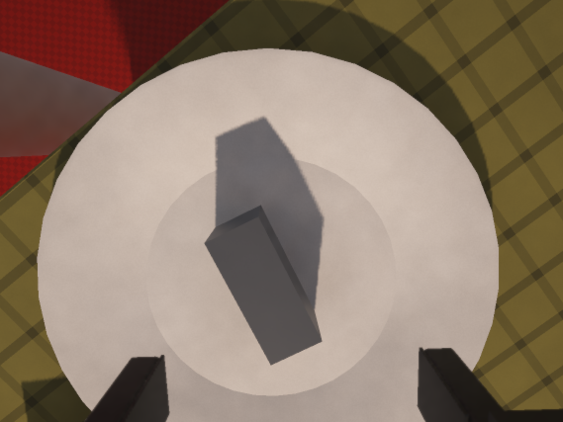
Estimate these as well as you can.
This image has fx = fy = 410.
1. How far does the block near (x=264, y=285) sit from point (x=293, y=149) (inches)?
3 in.
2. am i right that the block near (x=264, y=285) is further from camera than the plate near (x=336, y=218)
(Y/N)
N.
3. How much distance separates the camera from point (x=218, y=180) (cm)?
24 cm.
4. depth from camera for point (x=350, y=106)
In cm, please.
22 cm.
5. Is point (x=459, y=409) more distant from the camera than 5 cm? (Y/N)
Y.
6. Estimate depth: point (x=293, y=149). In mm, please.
235 mm.
